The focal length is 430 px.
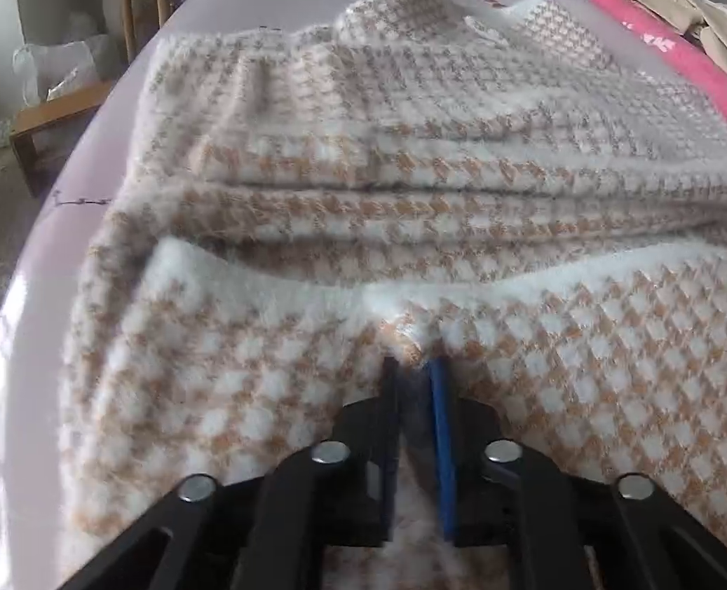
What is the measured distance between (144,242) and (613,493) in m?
0.153

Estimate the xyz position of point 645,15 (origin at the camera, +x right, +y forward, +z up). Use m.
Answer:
(0.440, 0.470, 0.447)

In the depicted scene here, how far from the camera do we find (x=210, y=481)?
0.074m

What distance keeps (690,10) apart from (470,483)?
804 millimetres

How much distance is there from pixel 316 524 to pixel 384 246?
11.0cm

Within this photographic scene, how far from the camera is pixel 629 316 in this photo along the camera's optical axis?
13.3 centimetres

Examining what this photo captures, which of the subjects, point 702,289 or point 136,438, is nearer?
point 136,438

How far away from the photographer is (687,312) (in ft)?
0.432

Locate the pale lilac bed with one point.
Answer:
(25,324)

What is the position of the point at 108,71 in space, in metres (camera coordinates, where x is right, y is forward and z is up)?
(-0.882, 1.115, 0.716)

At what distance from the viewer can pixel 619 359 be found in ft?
0.414

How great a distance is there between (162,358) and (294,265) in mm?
57

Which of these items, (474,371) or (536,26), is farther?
(536,26)

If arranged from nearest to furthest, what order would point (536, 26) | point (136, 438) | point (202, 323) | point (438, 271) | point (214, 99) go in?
point (136, 438) < point (202, 323) < point (438, 271) < point (214, 99) < point (536, 26)

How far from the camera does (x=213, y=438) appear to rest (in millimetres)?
108

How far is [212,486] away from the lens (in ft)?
0.238

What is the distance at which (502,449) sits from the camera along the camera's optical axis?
7.9 cm

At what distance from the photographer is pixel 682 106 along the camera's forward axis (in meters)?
0.276
